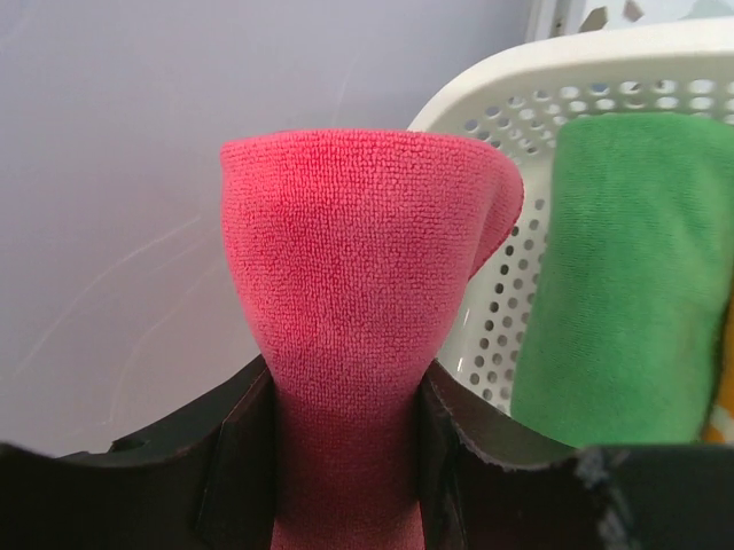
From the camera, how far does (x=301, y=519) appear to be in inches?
4.25

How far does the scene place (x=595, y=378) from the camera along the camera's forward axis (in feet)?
0.582

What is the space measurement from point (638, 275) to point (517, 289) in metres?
0.092

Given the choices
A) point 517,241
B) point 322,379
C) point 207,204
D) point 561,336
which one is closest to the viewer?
point 322,379

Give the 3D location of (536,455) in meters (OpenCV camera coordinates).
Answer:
(0.024, 0.026, 0.065)

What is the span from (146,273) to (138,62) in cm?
6.7

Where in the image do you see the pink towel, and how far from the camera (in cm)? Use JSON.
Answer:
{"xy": [367, 287], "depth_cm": 8.8}

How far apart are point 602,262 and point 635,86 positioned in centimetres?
6.9

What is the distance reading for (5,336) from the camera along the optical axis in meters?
0.125

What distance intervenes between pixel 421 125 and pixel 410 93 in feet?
0.114

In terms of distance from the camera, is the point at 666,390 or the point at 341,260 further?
the point at 666,390

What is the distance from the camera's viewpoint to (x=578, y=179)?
0.607 feet

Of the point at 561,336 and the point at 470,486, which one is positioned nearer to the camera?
the point at 470,486

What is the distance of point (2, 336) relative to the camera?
12.5 centimetres

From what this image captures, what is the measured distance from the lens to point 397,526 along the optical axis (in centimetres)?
11.0

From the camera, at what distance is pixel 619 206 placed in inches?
6.81

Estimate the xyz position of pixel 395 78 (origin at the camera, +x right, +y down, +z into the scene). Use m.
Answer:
(0.010, -0.100, 0.223)

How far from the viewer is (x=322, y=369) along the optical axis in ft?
0.308
